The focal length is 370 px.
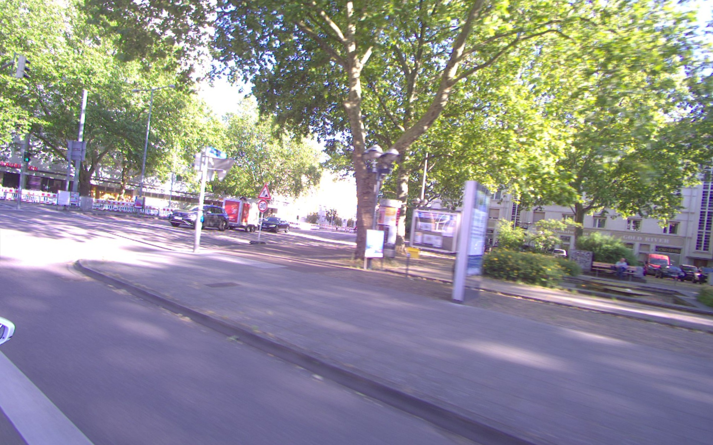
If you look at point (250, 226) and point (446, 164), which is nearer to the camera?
point (446, 164)

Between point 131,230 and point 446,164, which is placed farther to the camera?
point 446,164

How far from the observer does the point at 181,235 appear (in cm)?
1761

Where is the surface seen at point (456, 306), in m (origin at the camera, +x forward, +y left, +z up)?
(7.07, -1.91, -1.38)

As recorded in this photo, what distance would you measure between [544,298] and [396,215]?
9.19m

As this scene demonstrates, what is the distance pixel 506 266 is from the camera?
12435 millimetres

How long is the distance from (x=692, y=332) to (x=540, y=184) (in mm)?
11352

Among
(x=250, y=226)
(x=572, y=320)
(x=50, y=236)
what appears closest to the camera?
(x=572, y=320)

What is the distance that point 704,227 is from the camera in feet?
148

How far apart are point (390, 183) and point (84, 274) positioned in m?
39.5

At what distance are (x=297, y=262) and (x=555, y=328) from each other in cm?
769

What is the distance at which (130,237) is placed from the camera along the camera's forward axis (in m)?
13.7

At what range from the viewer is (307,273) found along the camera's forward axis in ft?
30.1

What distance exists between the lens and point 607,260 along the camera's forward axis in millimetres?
21582

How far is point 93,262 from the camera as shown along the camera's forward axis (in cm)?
766

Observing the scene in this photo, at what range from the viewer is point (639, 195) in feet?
97.4

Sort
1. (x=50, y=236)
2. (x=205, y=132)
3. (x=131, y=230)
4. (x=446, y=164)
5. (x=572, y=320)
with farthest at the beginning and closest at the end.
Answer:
(x=205, y=132), (x=446, y=164), (x=131, y=230), (x=50, y=236), (x=572, y=320)

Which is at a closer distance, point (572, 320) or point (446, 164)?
point (572, 320)

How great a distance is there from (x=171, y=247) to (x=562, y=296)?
12.7 metres

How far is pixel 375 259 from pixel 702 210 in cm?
5429

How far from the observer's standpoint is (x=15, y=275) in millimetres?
6138

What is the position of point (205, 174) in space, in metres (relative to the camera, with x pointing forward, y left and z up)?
(11.93, 4.97, 1.81)

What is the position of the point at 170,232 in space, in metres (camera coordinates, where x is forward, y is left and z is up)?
(18.68, 9.55, 0.01)
